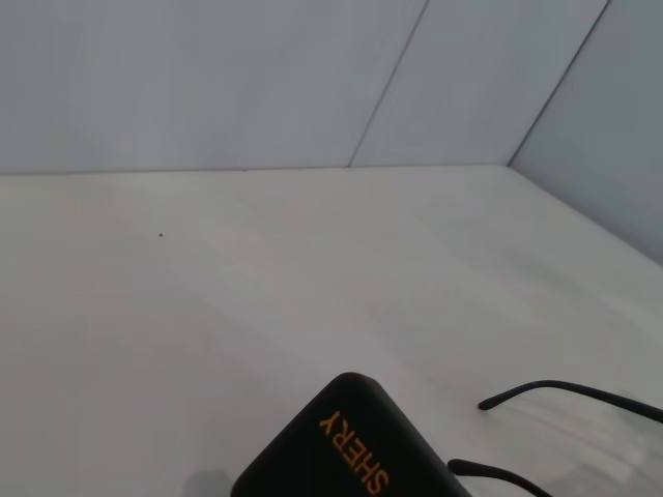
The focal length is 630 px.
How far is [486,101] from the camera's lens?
745 millimetres

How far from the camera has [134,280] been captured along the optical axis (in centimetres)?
34.1

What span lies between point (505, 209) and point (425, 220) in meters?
0.18

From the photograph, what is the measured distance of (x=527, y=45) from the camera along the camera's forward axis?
726mm

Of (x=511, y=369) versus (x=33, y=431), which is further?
(x=511, y=369)

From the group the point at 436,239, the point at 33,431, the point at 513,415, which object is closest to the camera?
the point at 33,431

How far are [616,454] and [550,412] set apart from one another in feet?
0.15

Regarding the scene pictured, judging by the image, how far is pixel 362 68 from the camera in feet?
1.75

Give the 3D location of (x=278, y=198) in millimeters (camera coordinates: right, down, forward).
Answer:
(-37, -43, 503)

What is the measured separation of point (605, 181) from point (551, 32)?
0.22 m

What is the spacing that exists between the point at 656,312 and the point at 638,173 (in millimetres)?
245

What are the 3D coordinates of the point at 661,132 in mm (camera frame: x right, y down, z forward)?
(424, -151, 802)

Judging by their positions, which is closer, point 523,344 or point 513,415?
point 513,415

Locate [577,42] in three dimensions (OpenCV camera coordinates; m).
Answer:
(0.327, -0.271, 0.825)

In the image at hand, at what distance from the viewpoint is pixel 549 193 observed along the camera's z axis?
0.89m

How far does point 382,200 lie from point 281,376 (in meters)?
0.30

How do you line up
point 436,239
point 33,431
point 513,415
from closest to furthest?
1. point 33,431
2. point 513,415
3. point 436,239

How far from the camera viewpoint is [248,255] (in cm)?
41.1

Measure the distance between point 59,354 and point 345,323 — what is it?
173 mm

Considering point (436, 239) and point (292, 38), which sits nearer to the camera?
point (292, 38)

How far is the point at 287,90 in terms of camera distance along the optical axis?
0.48m

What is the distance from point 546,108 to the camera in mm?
881

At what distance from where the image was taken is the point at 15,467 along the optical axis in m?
0.23
